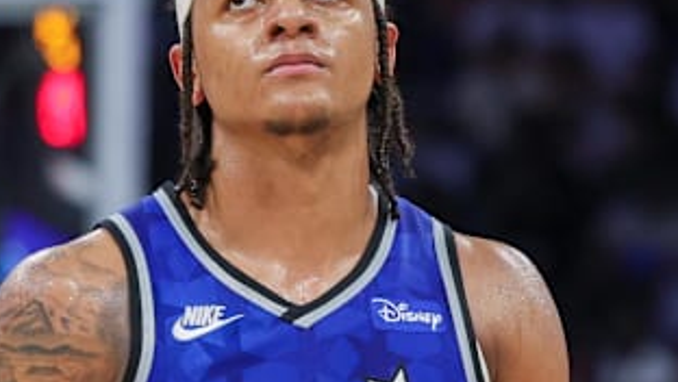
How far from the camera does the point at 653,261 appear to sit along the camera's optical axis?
28047 mm

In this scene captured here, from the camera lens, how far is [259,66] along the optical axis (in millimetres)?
7699

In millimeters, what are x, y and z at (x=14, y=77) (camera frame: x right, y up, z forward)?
(-1257, 442, 20835)

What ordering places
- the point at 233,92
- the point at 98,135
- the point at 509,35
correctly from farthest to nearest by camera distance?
the point at 509,35 → the point at 98,135 → the point at 233,92

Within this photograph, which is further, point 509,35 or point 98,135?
point 509,35

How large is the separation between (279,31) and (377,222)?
493 millimetres

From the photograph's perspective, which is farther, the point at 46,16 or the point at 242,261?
the point at 46,16

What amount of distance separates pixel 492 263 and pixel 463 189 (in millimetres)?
20642

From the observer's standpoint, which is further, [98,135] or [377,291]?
[98,135]

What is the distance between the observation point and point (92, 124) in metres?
19.2

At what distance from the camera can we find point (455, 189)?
28676 millimetres

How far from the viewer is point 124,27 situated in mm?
19056

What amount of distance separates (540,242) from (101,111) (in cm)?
955

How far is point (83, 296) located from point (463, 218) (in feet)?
67.9

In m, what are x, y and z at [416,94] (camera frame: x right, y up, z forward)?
(0.43, 0.54, 30.31)

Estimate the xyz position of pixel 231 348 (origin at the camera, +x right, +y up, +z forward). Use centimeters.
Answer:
(-15, -22, 763)

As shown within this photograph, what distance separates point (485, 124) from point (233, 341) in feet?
71.7

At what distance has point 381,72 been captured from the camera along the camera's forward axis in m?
8.30

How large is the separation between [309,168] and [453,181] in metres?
20.9

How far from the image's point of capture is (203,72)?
7.92 metres

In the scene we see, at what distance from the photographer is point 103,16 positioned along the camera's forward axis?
19.2 meters

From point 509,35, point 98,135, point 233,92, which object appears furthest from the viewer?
point 509,35

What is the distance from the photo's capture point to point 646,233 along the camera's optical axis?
28190 mm
